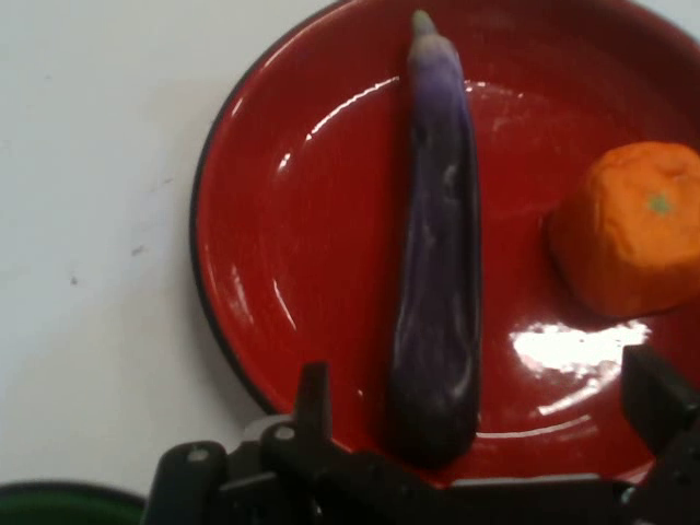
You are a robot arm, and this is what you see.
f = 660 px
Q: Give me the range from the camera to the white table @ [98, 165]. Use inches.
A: ~12.6 inches
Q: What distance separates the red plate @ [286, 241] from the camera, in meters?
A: ~0.295 meters
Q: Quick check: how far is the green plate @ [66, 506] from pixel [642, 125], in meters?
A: ~0.290 meters
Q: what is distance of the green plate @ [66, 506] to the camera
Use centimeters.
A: ~22.9 centimeters
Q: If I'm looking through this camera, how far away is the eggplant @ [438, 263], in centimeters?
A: ~26.1 centimeters
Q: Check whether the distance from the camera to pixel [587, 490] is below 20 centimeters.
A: yes
